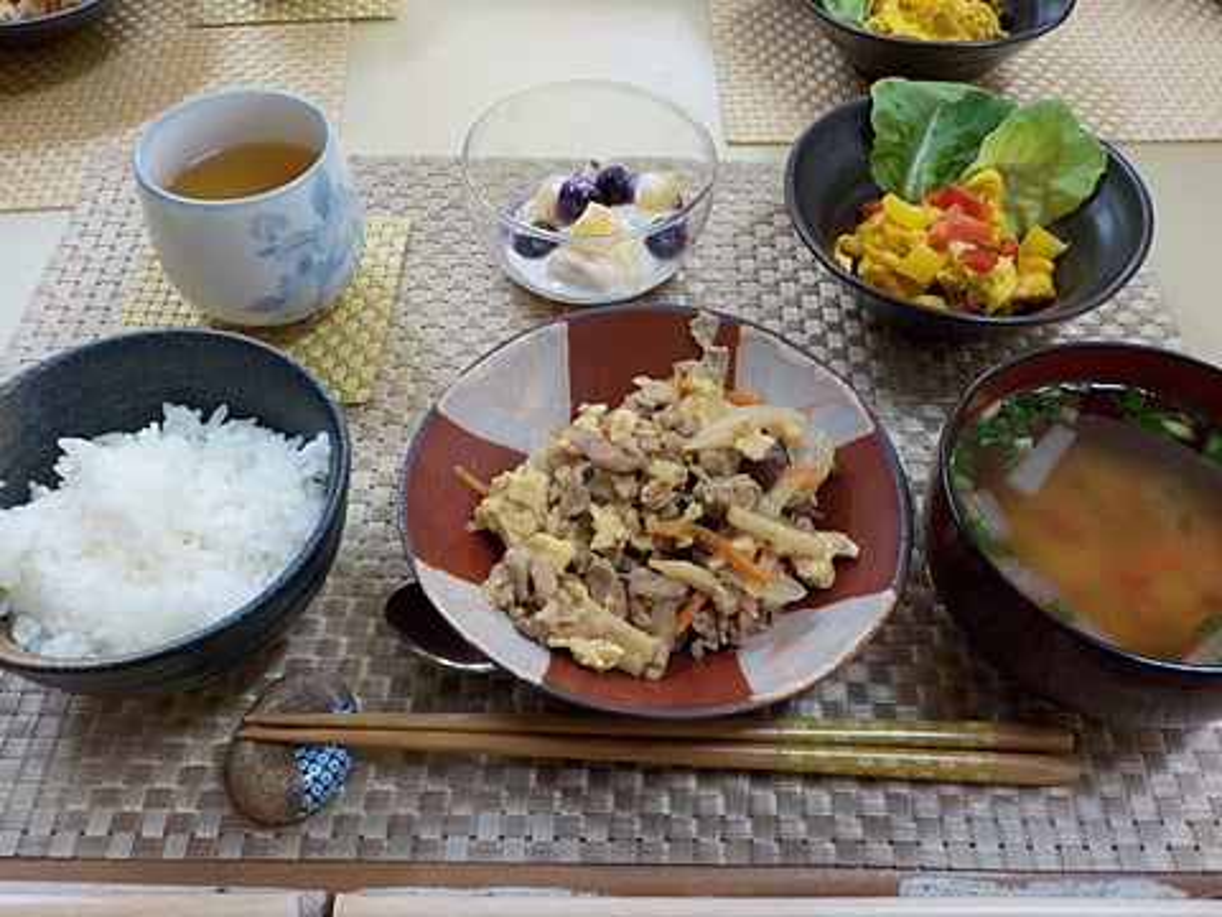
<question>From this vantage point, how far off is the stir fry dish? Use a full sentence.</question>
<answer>From where the picture was taken, the stir fry dish is about 48.6 centimetres away.</answer>
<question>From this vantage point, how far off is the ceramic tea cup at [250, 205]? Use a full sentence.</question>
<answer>From where the picture was taken, the ceramic tea cup at [250, 205] is about 52.5 centimetres away.</answer>
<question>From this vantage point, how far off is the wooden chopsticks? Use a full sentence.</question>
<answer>From where the picture was taken, the wooden chopsticks is about 45.5 centimetres away.</answer>
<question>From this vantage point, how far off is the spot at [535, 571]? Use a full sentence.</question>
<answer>From where the picture was taken, the spot at [535, 571] is about 47.0 centimetres away.</answer>
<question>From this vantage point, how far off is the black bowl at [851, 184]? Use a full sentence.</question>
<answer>From where the picture was taken, the black bowl at [851, 184] is about 60.8 centimetres away.</answer>
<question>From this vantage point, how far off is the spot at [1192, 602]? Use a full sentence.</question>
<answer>From where the picture was taken, the spot at [1192, 602] is about 46.6 centimetres away.</answer>
